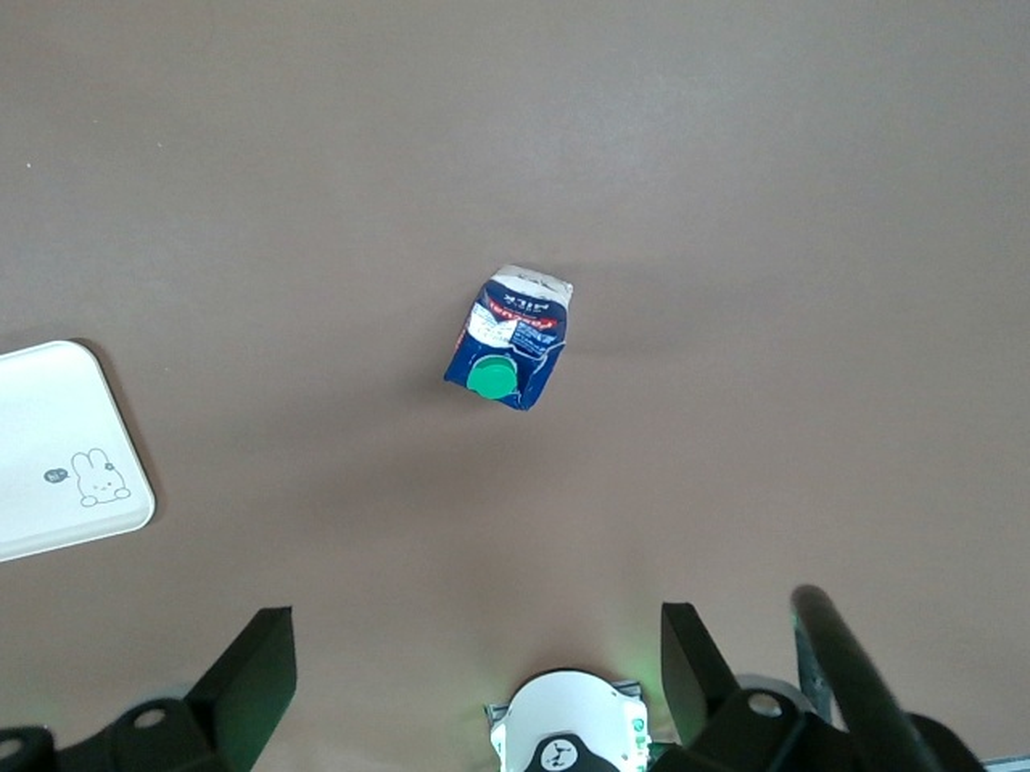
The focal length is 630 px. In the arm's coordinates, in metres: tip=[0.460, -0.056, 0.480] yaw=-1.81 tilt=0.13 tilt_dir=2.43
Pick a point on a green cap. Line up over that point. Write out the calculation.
Green cap: pixel (491, 378)
Spot straight below the gripper: (524, 375)
Gap right in the image: about -0.023 m
Gap up in the image: about -0.002 m
Image right, in the arm's axes = (cos(yaw), sin(yaw)) = (cos(-1.81), sin(-1.81)) = (-0.237, -0.972)
Image up, in the arm's axes = (-sin(yaw), cos(yaw)) = (0.972, -0.237)
Move = gap right * image right + gap up * image up = -0.023 * (-0.237, -0.972) + (-0.002) * (0.972, -0.237) = (0.004, 0.023) m
Target = tip + move = (0.460, -0.056) + (0.004, 0.023) = (0.464, -0.033) m
Distance to move = sqrt(0.004^2 + 0.023^2) = 0.023 m
Lined up already (within 0.02 m)? 0.023 >= 0.02, so no
